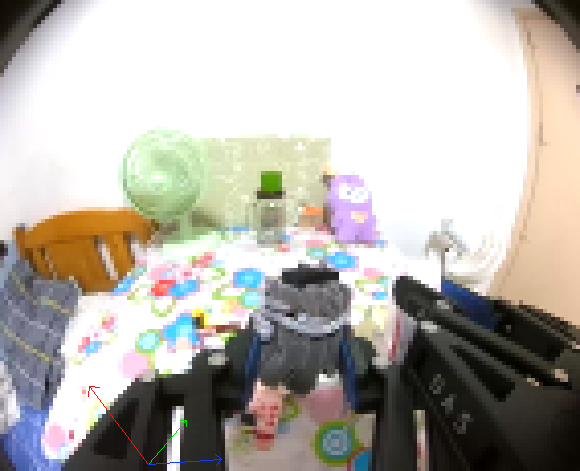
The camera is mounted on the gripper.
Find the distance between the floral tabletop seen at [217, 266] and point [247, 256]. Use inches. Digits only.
3.1
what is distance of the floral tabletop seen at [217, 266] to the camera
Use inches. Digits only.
20.6
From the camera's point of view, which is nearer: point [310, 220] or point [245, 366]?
point [245, 366]
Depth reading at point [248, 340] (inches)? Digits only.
3.3
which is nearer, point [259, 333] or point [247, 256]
point [259, 333]
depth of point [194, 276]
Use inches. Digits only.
18.9
